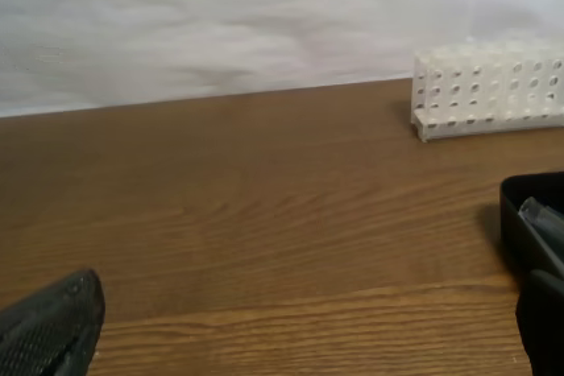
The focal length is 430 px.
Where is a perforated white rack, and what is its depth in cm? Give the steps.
Pixel: (493, 86)
Opposite edges: (496, 41), (505, 130)
Size in the image = sqrt((505 - 496)^2 + (130 - 41)^2) = 89 px
Physical size: about 10.1 cm
Distance = focal length * physical size / size in the image = 430 * 10.1 / 89 = 48.8 cm
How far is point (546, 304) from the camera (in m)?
0.085
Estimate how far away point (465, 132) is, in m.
0.490
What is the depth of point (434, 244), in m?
0.348
